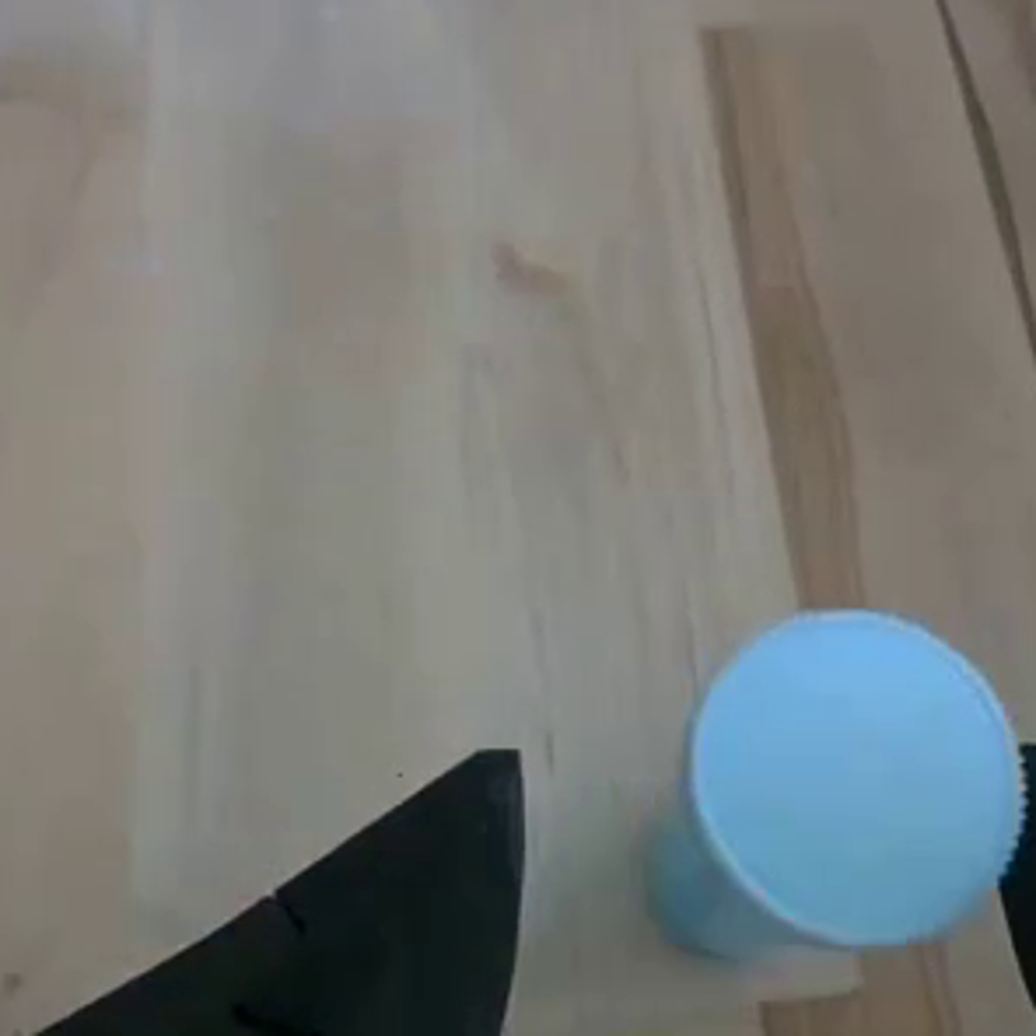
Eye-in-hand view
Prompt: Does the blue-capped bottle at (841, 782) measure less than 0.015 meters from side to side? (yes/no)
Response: No.

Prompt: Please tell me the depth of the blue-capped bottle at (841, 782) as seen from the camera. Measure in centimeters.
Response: Approximately 8.6 centimeters.

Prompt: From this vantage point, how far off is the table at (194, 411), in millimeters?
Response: Approximately 157 millimeters.

